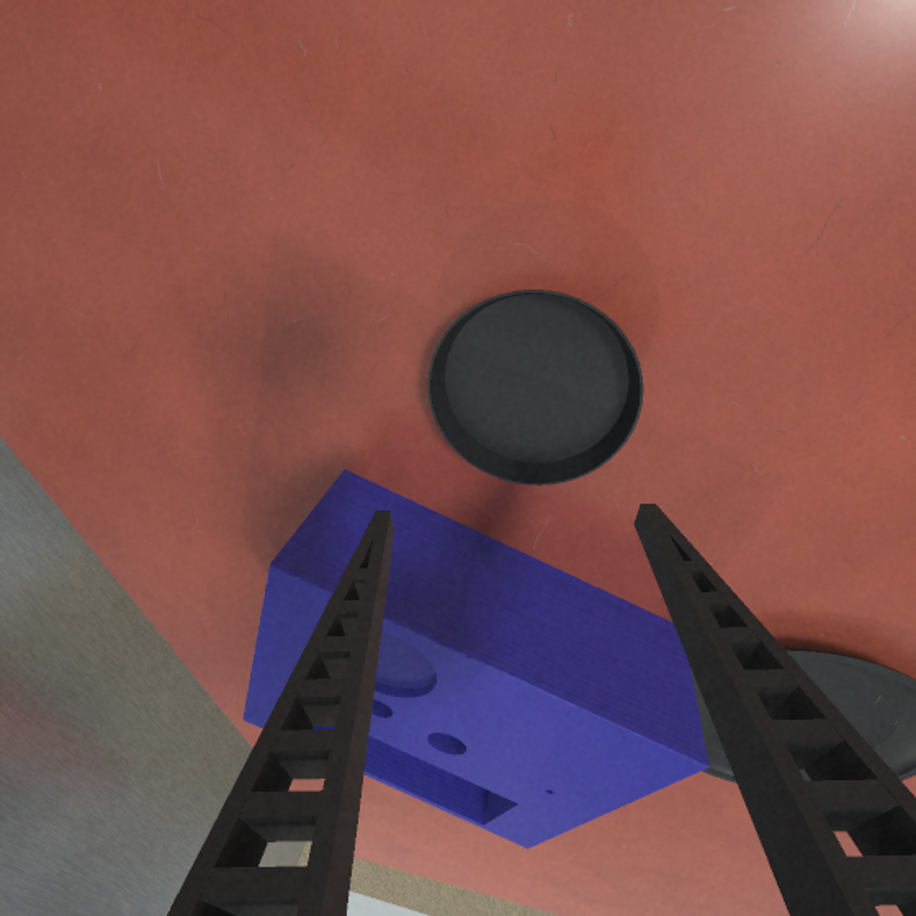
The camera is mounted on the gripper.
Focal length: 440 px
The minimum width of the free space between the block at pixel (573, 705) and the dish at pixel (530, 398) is 4.8 centimeters.
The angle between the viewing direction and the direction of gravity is 36°.
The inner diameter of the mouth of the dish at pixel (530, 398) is 7.8 centimeters.
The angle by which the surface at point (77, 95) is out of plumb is 90°.
